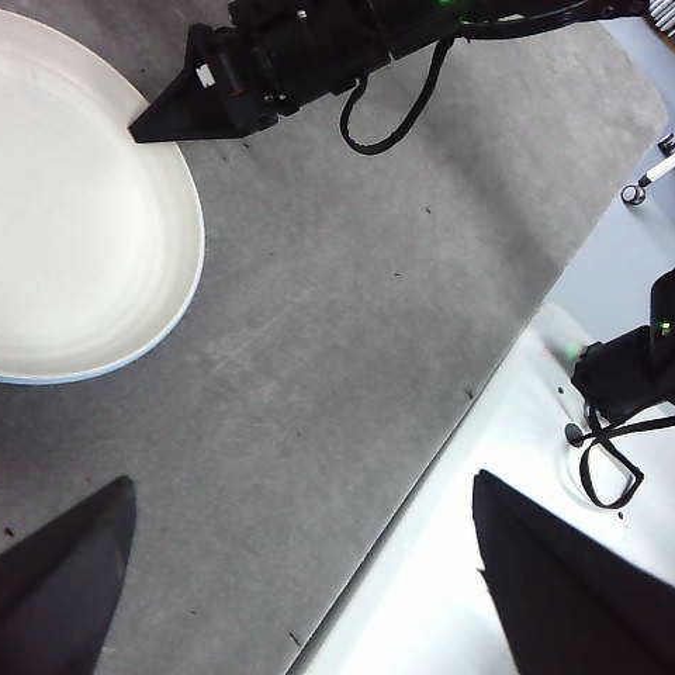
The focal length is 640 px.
The along-axis distance from the fingertips to the white plate at (2,197) works out to 0.223 meters.
To point right at the white plate at (2,197), the image-frame shift for the gripper is up.
Measured left/right from the fingertips, the white plate at (2,197) sits 0.154 meters left.
